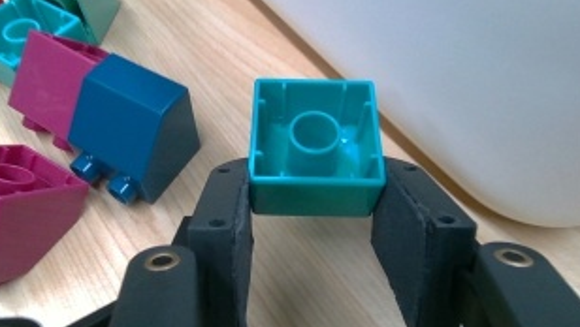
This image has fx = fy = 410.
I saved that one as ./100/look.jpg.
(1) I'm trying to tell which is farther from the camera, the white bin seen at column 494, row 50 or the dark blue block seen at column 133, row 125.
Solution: The dark blue block.
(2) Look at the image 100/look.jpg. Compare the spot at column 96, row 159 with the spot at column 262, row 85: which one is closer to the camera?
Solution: The spot at column 262, row 85.
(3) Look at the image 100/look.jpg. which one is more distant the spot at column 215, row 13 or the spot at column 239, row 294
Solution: The spot at column 215, row 13.
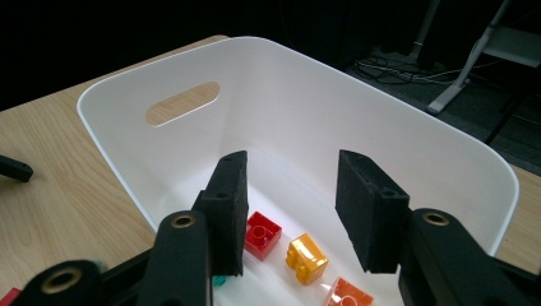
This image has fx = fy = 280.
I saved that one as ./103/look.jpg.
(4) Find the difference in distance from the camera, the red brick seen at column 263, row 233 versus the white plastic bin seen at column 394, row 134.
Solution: Approximately 4.1 cm.
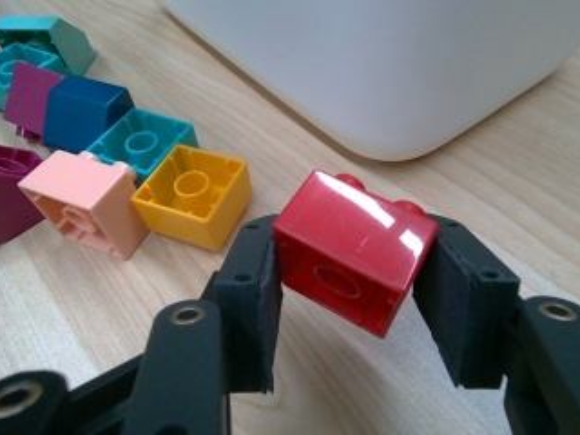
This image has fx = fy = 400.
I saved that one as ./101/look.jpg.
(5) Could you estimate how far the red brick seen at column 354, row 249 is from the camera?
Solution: Approximately 8.0 cm.
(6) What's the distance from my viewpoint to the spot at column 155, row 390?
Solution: Approximately 5.2 cm.
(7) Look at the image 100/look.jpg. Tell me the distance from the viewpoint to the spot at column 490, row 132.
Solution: Approximately 11.3 cm.
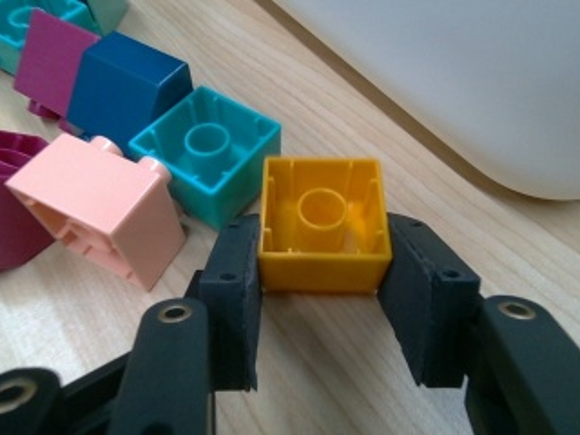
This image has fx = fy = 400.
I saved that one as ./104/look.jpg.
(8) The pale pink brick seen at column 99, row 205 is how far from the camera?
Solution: Approximately 8.9 cm.
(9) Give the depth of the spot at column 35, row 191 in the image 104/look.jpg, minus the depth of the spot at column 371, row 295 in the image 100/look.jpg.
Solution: -3.3 cm.
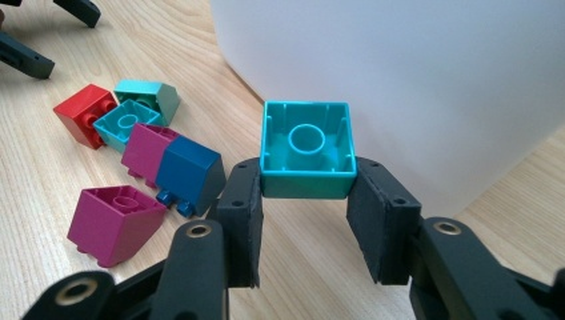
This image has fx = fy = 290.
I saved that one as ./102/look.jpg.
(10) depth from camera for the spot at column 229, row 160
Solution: Approximately 20.5 cm.
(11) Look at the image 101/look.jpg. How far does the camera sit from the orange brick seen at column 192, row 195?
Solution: Approximately 14.5 cm.
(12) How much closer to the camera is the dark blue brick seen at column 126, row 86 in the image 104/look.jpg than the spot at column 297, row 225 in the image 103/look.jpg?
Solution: 17.7 cm.
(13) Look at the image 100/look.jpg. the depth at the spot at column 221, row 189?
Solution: Approximately 8.5 cm.
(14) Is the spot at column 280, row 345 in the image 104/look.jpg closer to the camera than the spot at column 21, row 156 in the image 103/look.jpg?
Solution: Yes.
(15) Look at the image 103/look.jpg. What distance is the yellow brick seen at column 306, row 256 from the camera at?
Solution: Approximately 23.6 cm.
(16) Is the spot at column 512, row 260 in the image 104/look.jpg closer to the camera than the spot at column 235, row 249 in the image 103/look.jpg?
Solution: No.
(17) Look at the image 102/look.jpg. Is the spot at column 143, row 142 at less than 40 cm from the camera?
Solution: Yes.
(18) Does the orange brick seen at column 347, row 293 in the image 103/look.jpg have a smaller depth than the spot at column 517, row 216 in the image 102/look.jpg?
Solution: No.
